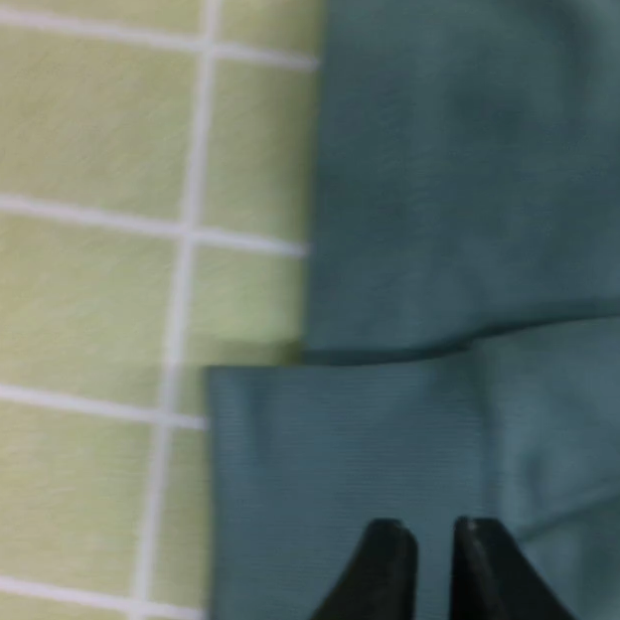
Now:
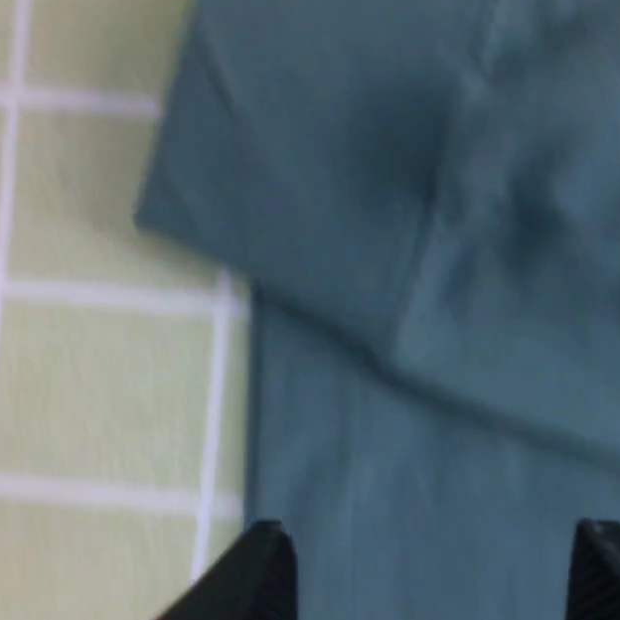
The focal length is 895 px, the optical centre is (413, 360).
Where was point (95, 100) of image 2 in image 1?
out of view
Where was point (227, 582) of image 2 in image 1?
on the gripper
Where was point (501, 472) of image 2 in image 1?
out of view
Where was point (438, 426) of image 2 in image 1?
out of view
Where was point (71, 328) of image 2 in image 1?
out of view
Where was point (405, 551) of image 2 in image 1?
out of view
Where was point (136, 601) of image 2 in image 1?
out of view
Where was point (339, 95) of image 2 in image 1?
out of view
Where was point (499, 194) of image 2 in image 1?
out of view
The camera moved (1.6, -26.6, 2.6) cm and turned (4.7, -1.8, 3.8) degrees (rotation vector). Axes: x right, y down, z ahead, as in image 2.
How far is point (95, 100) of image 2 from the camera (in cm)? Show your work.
Match in image 1: out of view, so can't triangulate
Depth by eye ≈ 20.0 cm
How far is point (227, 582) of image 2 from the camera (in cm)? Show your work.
Match in image 1: it moves with the camera, so can't triangulate
Depth by eye ≈ 9.5 cm
